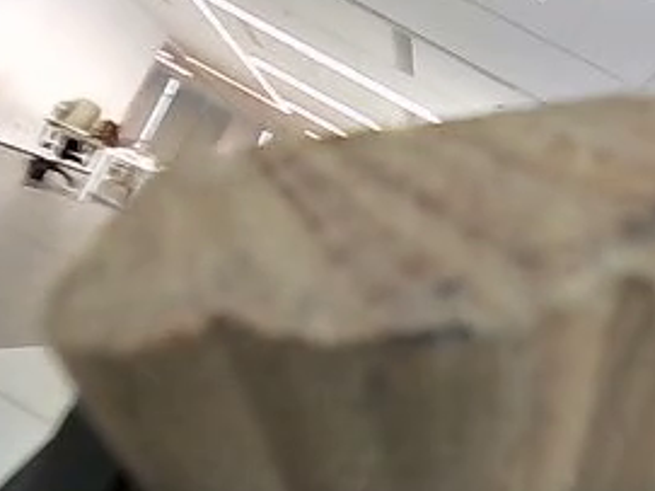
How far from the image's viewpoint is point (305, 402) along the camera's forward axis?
2.25 inches

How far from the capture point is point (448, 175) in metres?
0.065

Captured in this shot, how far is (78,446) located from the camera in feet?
0.212

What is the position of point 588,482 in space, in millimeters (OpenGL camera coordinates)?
(21, -19, -57)

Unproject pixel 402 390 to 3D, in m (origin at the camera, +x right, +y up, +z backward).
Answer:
(0.006, -0.011, -0.055)

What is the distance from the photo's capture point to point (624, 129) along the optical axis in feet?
0.214

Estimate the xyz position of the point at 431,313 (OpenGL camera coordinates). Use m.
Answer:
(0.008, -0.005, -0.054)

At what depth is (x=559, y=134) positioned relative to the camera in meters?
0.066

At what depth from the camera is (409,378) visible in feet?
0.181

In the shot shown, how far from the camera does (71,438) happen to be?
0.066m

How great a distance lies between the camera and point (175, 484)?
2.44 inches

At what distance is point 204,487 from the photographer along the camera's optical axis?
0.202 ft
